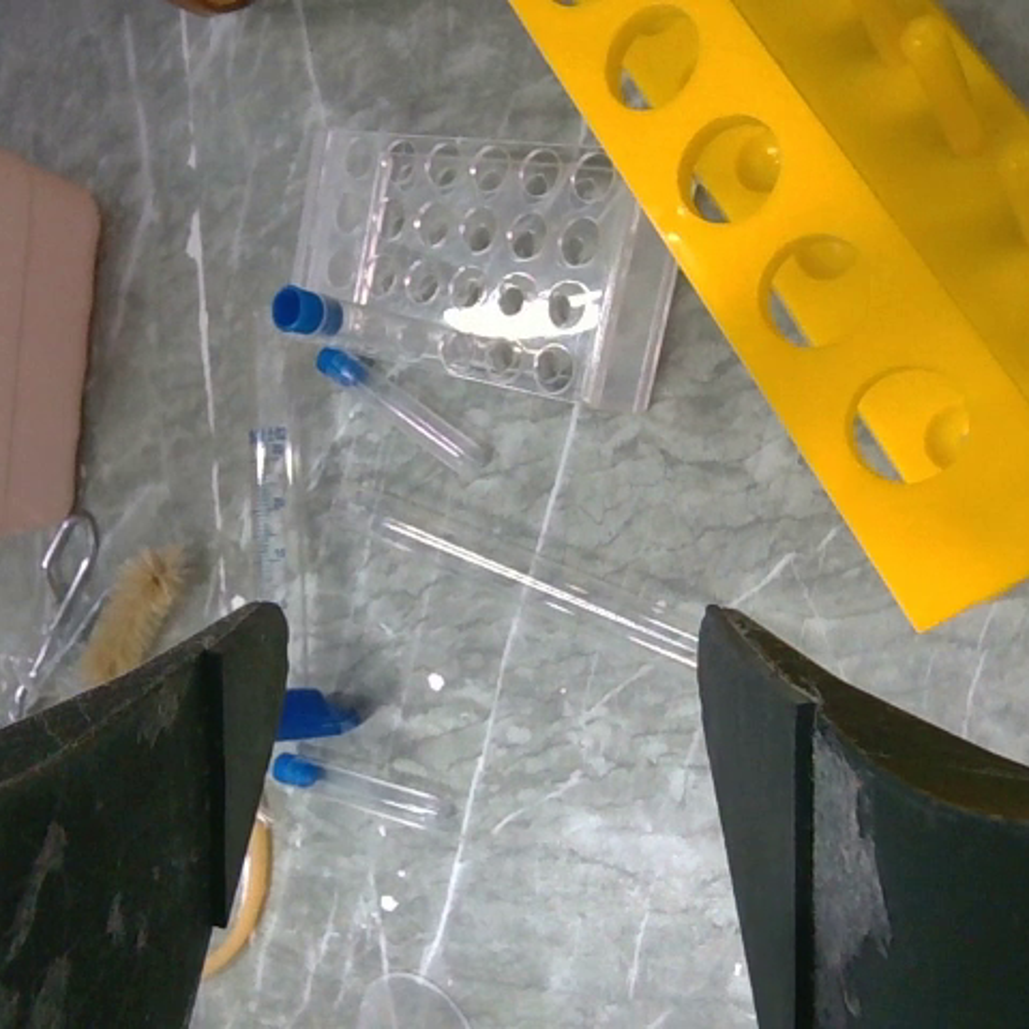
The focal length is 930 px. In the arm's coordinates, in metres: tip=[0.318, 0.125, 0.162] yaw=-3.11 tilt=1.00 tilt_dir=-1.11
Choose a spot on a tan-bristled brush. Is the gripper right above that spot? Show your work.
Tan-bristled brush: pixel (153, 577)
Spot straight below the gripper: (787, 571)
Gap right in the picture ≈ -0.273 m
Gap up in the picture ≈ -0.011 m
Picture right, in the arm's axes = (cos(yaw), sin(yaw)) = (cos(-3.11), sin(-3.11)) = (-1.000, -0.032)
Picture up, in the arm's axes = (-sin(yaw), cos(yaw)) = (0.032, -1.000)
Move = gap right × picture right + gap up × picture up = -0.273 × (-1.000, -0.032) + (-0.011) × (0.032, -1.000) = (0.273, 0.020) m
New position = tip + move = (0.318, 0.125) + (0.273, 0.020) = (0.591, 0.145) m
Distance to move = √(0.273² + 0.020²) = 0.274 m
Lined up (within 0.02 m)? 0.274 ≥ 0.02, so no
